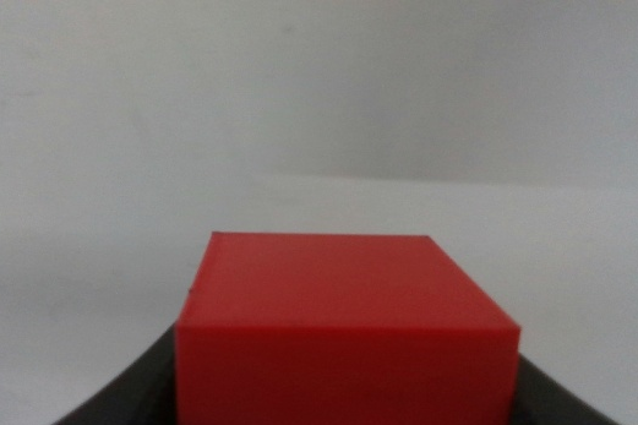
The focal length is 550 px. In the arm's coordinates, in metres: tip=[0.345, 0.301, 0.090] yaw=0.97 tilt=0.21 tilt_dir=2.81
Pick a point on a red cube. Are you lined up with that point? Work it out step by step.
Red cube: pixel (344, 337)
Spot straight below the gripper: (323, 366)
Error right in the image ≈ 0.003 m
Error up in the image ≈ 0.014 m
Image right, in the arm's axes = (cos(yaw), sin(yaw)) = (cos(0.97), sin(0.97)) = (0.565, 0.825)
Image up, in the arm's axes = (-sin(yaw), cos(yaw)) = (-0.825, 0.565)
Move = error right * image right + error up * image up = 0.003 * (0.565, 0.825) + 0.014 * (-0.825, 0.565) = (-0.010, 0.010) m
Target = tip + move = (0.345, 0.301) + (-0.010, 0.010) = (0.335, 0.311) m
Length of the move = sqrt((-0.010)^2 + 0.010^2) = 0.014 m
Lined up (within 0.02 m)? 0.014 < 0.02, so yes
